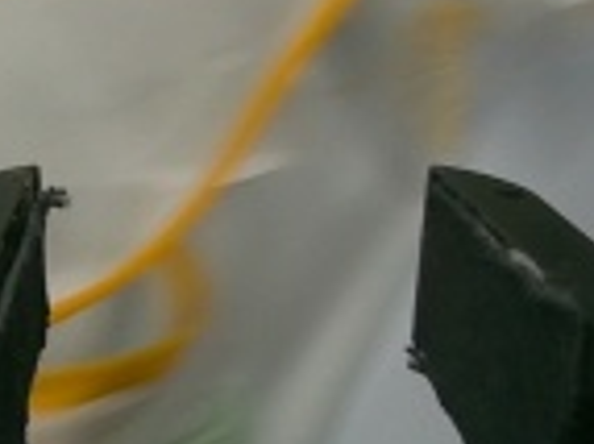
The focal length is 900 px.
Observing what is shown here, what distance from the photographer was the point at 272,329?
212mm

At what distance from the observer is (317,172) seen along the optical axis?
0.224 metres

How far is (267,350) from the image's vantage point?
211 millimetres

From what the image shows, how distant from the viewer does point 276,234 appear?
0.707ft

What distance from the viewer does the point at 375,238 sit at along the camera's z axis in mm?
229

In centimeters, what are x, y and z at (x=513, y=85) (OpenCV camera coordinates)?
(5.8, -3.8, 25.9)

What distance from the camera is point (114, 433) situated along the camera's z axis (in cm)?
19.5

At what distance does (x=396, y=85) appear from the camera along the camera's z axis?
238mm

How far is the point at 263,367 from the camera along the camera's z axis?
8.24 inches

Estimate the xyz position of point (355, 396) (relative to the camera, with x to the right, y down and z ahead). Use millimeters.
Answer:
(12, 39, 211)

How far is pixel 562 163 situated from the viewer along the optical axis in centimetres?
24.8

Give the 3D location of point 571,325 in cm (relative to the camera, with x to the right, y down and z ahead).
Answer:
(2.2, 0.8, 7.7)
